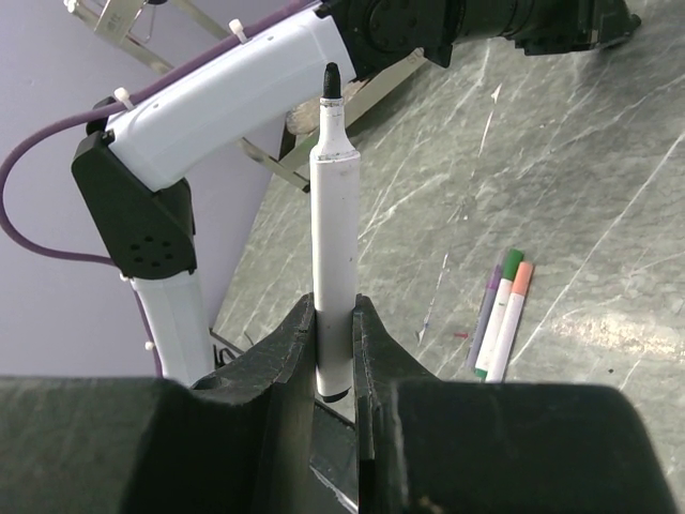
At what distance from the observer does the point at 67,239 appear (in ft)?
2.276

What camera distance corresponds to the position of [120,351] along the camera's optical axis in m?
0.758

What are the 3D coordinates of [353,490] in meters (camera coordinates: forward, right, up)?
(0.437, 0.003, -0.247)

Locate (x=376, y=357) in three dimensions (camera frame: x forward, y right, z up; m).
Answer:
(0.090, 0.005, -0.022)

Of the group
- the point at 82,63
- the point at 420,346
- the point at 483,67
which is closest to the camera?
the point at 420,346

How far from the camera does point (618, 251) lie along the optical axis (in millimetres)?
337

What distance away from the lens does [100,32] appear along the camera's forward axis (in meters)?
0.510

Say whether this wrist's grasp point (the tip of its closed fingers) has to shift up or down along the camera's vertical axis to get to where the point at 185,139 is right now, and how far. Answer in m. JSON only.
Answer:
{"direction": "up", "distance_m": 0.101}

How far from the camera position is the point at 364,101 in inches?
23.58

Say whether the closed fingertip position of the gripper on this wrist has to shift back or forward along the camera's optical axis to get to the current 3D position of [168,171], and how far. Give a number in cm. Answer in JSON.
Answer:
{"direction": "forward", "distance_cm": 16.2}

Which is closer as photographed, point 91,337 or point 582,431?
point 582,431

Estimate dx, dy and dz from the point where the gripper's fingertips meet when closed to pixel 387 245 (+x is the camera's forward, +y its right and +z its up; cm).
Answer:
(39.1, 5.3, 3.0)

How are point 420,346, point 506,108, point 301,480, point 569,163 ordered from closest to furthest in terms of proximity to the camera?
point 301,480 → point 569,163 → point 420,346 → point 506,108

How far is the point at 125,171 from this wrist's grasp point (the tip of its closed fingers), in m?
0.223

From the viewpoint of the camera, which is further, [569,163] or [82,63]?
[82,63]

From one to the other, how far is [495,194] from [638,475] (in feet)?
1.457

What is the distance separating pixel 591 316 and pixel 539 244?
82mm

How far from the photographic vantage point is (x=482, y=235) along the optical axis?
0.440 metres

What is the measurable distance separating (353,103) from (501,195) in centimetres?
27.2

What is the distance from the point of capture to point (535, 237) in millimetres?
394

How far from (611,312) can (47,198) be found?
30.97 inches

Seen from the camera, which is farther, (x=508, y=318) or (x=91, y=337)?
(x=91, y=337)

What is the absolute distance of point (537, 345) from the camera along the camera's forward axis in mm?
357

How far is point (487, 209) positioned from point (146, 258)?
1.092 ft

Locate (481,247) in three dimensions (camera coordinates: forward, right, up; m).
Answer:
(0.436, 0.135, 0.007)

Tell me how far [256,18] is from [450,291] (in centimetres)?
72.5

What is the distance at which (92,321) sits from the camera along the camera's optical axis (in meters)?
0.727
